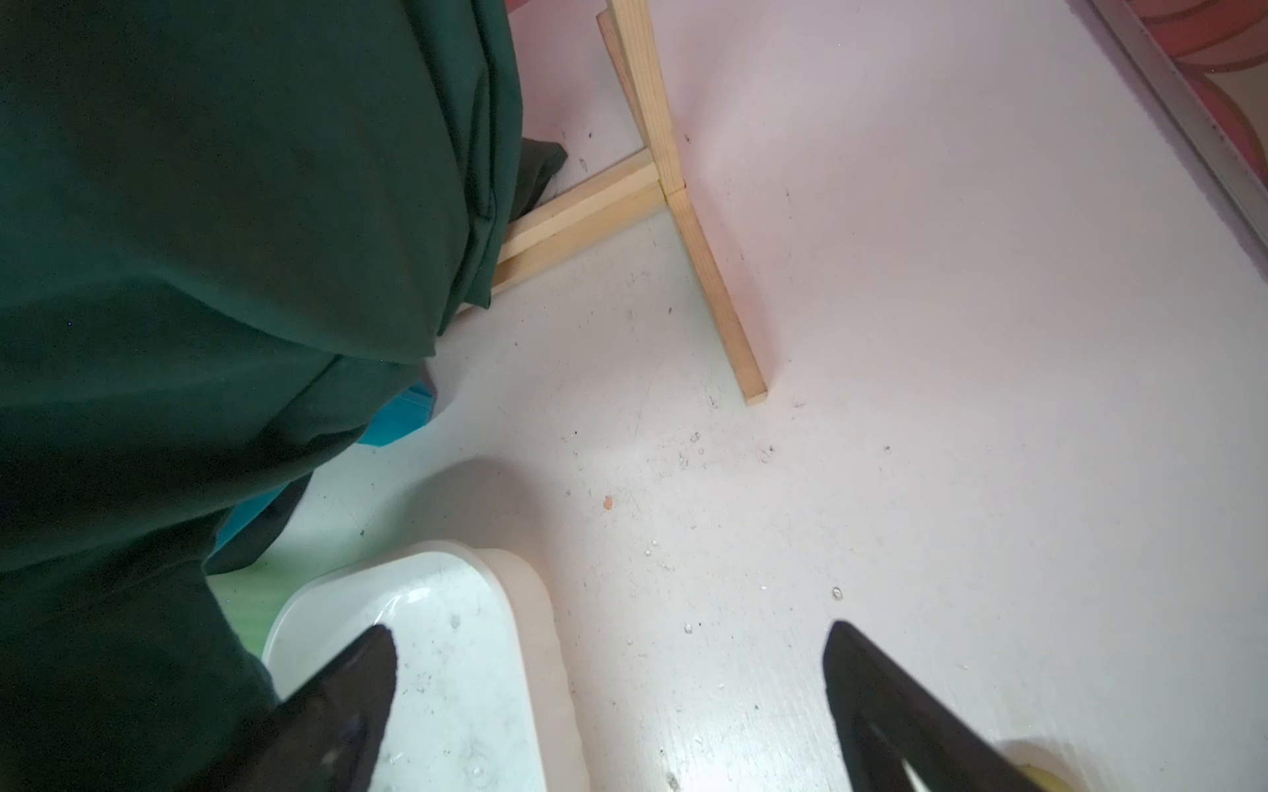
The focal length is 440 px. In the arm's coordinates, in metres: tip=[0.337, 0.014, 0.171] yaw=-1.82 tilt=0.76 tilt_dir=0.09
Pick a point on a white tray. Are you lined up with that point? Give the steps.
White tray: pixel (535, 616)
Going straight down, the gripper lands at: (701, 565)
Error right in the image ≈ -0.086 m
Error up in the image ≈ -0.024 m
Image right, in the arm's axes = (cos(yaw), sin(yaw)) = (cos(-1.82), sin(-1.82)) = (-0.247, -0.969)
Image up, in the arm's axes = (-sin(yaw), cos(yaw)) = (0.969, -0.247)
Move = error right × image right + error up × image up = -0.086 × (-0.247, -0.969) + (-0.024) × (0.969, -0.247) = (-0.002, 0.089) m
New position = tip + move = (0.337, 0.014) + (-0.002, 0.089) = (0.335, 0.103) m
Distance to move = √((-0.002)² + 0.089²) = 0.089 m
Lined up (within 0.02 m)? 0.089 ≥ 0.02, so no
